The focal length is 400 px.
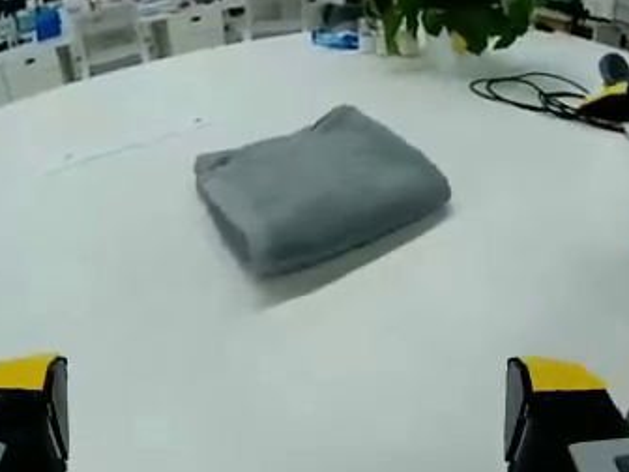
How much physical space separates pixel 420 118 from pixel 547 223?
267mm

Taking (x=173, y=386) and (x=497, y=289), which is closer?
(x=173, y=386)

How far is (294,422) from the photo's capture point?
0.655 feet

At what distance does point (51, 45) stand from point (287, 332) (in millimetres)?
2765

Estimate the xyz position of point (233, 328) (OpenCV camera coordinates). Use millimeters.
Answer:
(-53, 62, 255)

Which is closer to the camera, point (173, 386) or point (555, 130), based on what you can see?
point (173, 386)

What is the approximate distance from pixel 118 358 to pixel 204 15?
107.38 inches

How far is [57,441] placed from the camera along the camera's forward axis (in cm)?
7.5

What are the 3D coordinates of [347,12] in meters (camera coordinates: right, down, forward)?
(0.084, -0.547, 0.867)

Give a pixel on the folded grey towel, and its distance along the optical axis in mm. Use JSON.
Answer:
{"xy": [321, 188], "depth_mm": 316}

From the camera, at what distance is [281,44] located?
40.17 inches

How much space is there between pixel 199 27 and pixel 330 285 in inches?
104.85

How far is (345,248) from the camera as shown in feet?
0.99

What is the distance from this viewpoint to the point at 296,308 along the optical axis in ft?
0.88

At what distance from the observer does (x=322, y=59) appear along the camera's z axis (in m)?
0.84

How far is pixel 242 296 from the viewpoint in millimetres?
277

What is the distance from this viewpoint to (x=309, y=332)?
25.1 centimetres

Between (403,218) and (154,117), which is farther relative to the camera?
(154,117)
